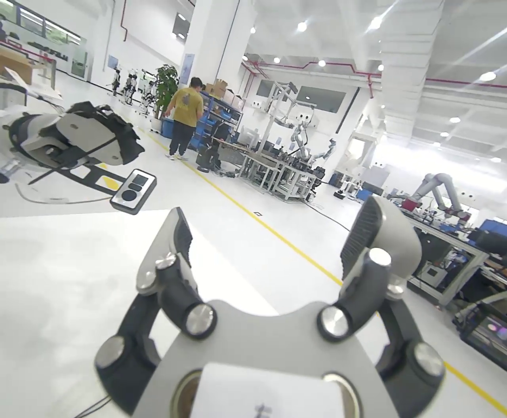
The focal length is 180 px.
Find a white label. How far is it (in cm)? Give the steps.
Pixel: (227, 391)
Edges: (197, 390), (340, 390)
Span in the image = 340 - 197 = 143 px
Physical span: about 3.3 cm
Depth = focal length * physical span / span in the image = 180 * 3.3 / 143 = 4.2 cm
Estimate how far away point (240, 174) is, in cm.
440.2
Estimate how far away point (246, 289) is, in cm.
49.7
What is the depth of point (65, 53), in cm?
471.1
